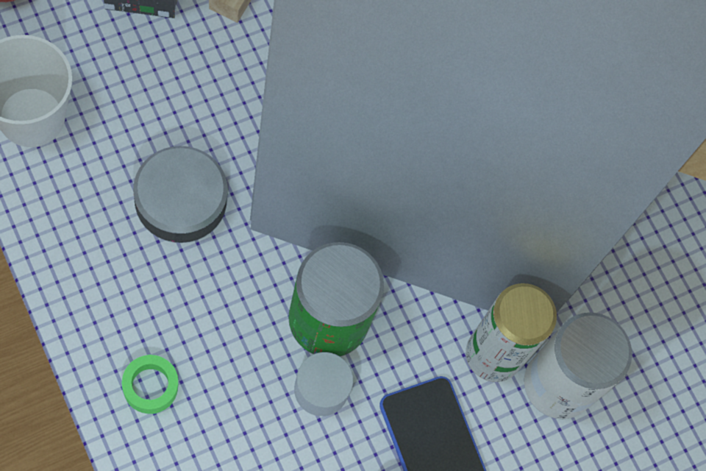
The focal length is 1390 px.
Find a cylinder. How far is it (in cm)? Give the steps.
Location: (323, 384)
Edges: (313, 414), (333, 354)
Apparent size = √((333 - 313)² + (414 - 354)²) = 63 px
True size ≈ 5.6 cm
Distance from the camera = focal length × true size / apparent size = 1390 × 5.6 / 63 = 123.6 cm
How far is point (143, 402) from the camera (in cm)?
119.9
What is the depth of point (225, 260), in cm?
127.1
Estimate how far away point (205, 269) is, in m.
1.27
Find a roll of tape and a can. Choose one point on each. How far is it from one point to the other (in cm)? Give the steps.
Roll of tape: at (146, 365), depth ≈ 121.4 cm
Can: at (578, 366), depth ≈ 114.4 cm
Offset in the image plane ≈ 36.6 cm
Depth offset = 121.4 - 114.4 = 7.0 cm
Straight-line distance = √(offset in the image plane² + depth offset²) = √(36.6² + 7.0²) = 37.3 cm
